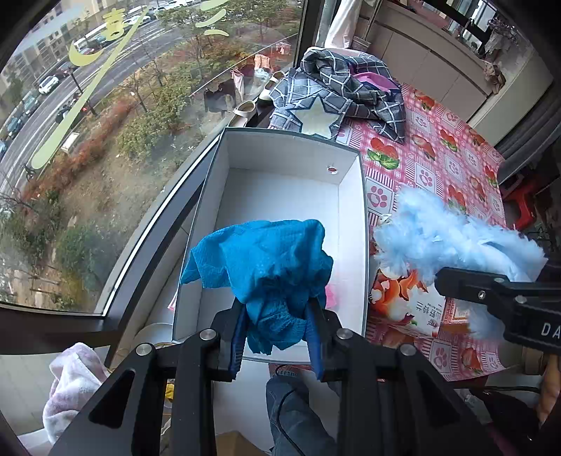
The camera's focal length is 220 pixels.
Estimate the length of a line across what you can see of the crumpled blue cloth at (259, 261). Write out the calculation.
Actual size ~ 5.6 cm
Edges: (224, 228), (306, 306)
Apparent size = sqrt((306 - 224)**2 + (306 - 228)**2) = 113 px
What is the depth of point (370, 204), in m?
0.365
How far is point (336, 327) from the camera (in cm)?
8.5
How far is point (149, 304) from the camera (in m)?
0.727
